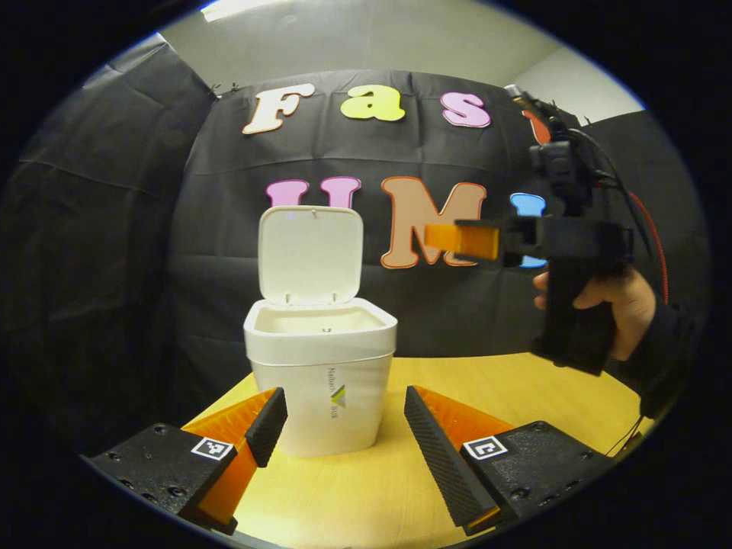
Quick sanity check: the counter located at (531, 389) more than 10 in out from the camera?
Yes.
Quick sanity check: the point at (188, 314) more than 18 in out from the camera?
Yes.
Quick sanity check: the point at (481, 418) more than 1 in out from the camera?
Yes.
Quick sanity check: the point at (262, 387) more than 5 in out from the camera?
Yes.
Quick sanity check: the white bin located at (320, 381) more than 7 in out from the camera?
Yes.
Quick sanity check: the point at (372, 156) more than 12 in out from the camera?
Yes.
